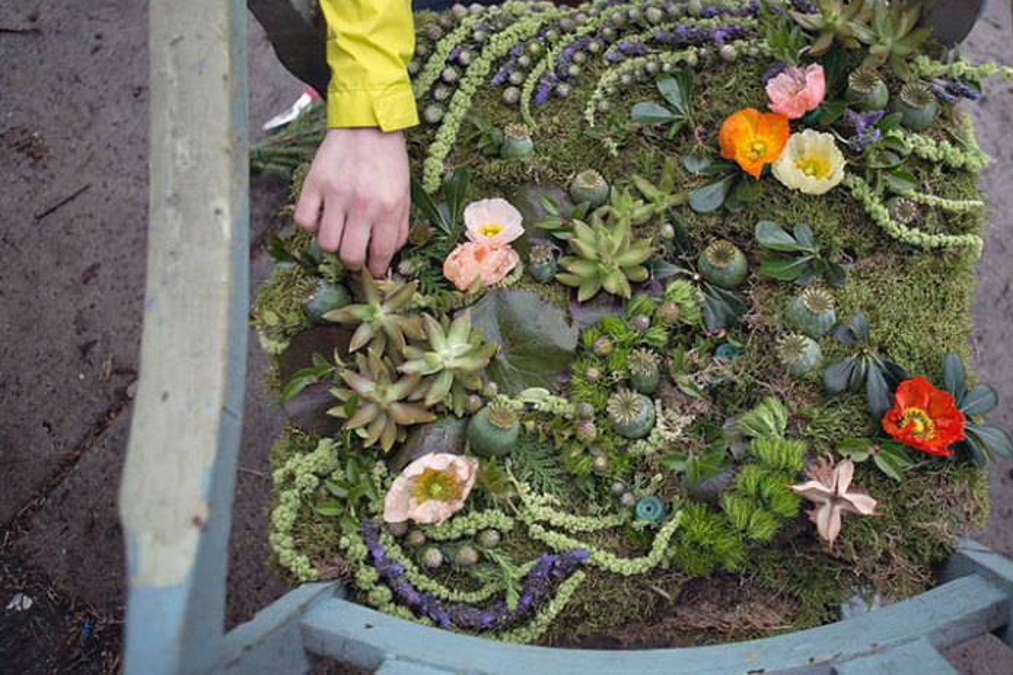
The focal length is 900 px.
which is deeper point (588, 56) or the green succulent at pixel (379, 401) Point (588, 56)
What's the range from the camera to the green leafy sprig at pixel (800, 255)? Approx. 59.1 cm
What depth does the camera see the floral arrangement at pixel (644, 324) at? Approx. 56.5 cm
What's the distance from my viewpoint to point (837, 531)? Approx. 52.6 cm
Guess how far point (738, 21) is from the lens. Approx. 64.2 cm
How far apart, point to point, are the green leafy sprig at pixel (800, 255) and the floral arrangement at pixel (644, 324)? Approx. 11.5 cm
Is point (681, 406) nearer than 110 cm to the camera or not? Answer yes or no. Yes
